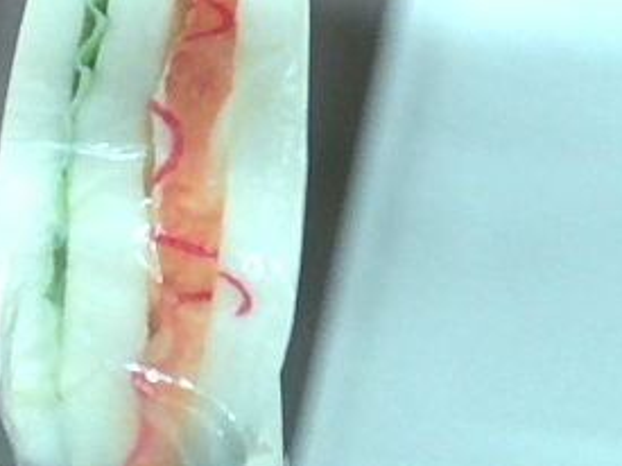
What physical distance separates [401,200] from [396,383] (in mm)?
72

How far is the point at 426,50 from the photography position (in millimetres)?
284

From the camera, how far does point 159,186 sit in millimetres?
128

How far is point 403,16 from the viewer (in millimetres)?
278

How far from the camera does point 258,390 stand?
4.85 inches

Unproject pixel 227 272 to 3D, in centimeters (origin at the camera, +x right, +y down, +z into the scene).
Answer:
(-1.2, 0.5, 12.5)

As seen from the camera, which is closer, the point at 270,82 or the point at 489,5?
the point at 270,82

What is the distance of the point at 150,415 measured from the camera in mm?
117

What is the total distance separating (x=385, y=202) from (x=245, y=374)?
7.36 inches

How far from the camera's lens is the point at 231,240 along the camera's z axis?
0.414 feet

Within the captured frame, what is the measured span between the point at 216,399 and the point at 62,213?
0.035 metres

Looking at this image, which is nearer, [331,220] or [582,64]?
[582,64]

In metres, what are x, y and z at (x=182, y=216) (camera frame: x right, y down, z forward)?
(-0.019, -0.003, 0.127)

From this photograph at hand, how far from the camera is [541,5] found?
279 millimetres

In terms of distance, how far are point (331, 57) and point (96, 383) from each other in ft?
0.617

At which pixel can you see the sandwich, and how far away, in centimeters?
(154, 249), 12.5 centimeters

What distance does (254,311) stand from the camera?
0.124 meters

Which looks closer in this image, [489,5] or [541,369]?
[489,5]
